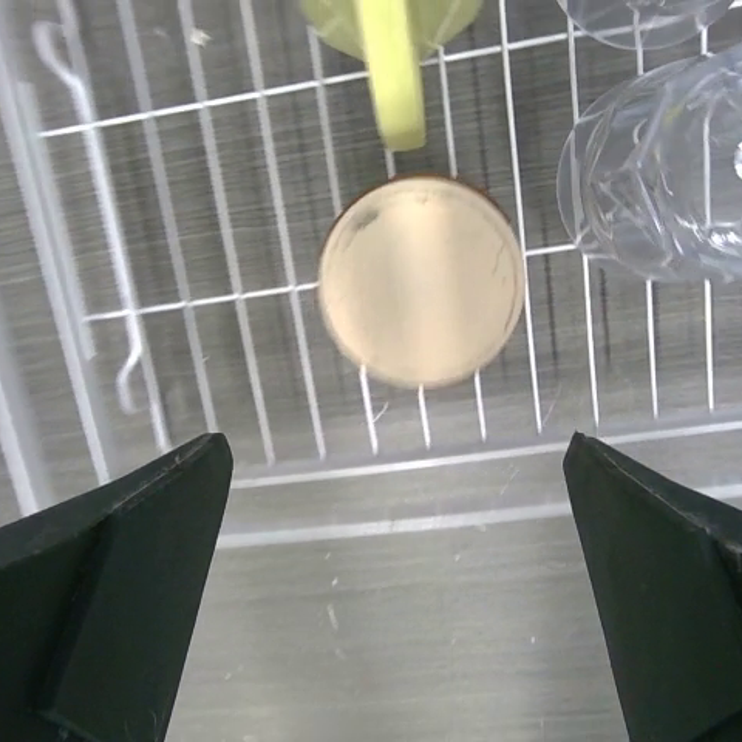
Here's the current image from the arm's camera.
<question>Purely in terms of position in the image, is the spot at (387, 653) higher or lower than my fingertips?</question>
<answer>Lower</answer>
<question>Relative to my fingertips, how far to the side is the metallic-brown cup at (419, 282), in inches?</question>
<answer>Right 0.3 inches</answer>
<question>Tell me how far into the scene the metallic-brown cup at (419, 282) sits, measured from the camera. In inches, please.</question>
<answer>7.3 inches</answer>
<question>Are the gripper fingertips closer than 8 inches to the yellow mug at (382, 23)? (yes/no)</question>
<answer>Yes</answer>
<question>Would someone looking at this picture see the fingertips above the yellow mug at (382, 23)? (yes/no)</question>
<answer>No</answer>
